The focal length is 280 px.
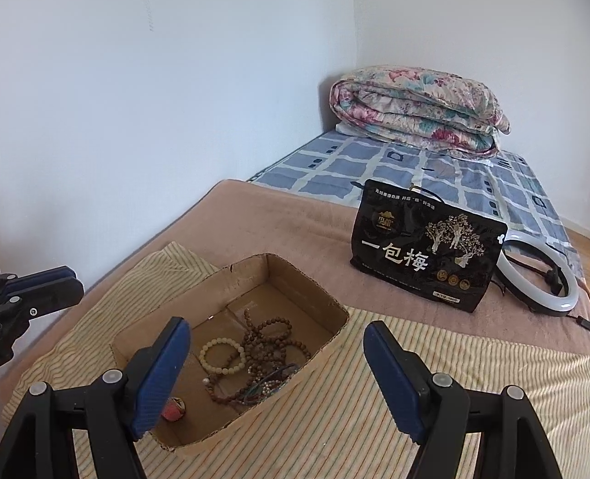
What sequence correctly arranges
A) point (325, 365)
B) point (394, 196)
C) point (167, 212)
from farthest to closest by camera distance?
1. point (167, 212)
2. point (394, 196)
3. point (325, 365)

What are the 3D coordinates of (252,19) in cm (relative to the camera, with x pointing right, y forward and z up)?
(-10.1, 59.7, 60.6)

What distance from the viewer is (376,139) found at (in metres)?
1.080

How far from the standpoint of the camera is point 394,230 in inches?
16.36

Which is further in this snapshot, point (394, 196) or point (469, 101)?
point (469, 101)

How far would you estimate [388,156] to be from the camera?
931mm

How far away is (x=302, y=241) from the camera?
536mm

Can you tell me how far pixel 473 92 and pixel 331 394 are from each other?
107.0 centimetres

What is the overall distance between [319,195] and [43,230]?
60.6cm

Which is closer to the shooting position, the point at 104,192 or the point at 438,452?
the point at 438,452

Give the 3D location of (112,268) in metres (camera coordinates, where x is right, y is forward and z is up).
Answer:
(-0.369, 0.484, -0.057)

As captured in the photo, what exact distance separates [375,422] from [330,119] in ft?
4.038

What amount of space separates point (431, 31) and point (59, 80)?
5.107 ft

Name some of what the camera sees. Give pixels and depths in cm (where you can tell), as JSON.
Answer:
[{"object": "white ring light", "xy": [539, 278]}, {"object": "black snack bag", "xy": [427, 246], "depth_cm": 39.5}, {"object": "open cardboard box", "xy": [304, 289], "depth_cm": 37.8}, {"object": "pink watch strap", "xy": [174, 410], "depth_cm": 25.1}, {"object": "cream bead bracelet", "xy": [222, 355]}]

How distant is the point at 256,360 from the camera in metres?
0.328

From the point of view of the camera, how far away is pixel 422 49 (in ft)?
3.665

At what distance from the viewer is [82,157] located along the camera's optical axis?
365 millimetres

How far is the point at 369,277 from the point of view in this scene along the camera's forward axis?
0.455 metres
